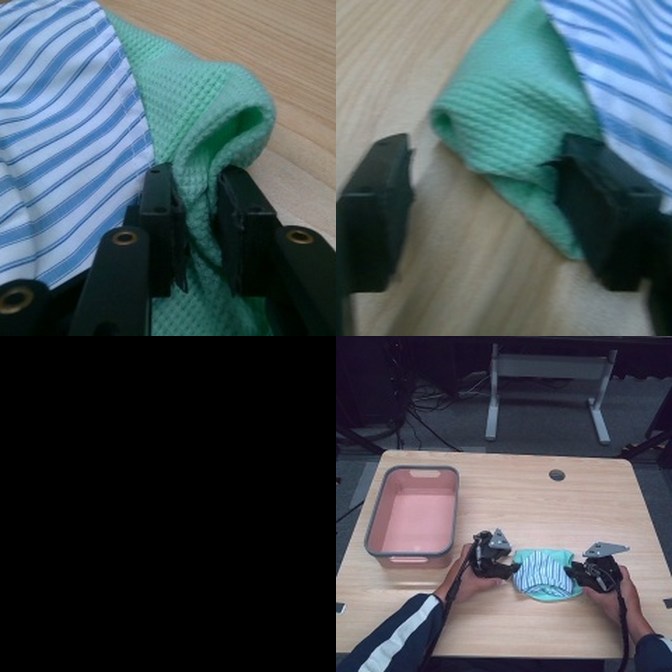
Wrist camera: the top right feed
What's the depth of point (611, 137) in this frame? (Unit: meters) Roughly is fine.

0.09 meters.

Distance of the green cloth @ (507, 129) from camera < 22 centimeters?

yep

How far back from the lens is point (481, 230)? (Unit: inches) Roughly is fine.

Looks like 4 inches.

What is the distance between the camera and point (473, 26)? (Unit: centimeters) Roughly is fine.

About 15 centimeters.

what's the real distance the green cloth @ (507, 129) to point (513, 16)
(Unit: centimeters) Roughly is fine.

The distance is about 4 centimeters.

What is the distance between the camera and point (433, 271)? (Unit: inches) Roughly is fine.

Looks like 4 inches.

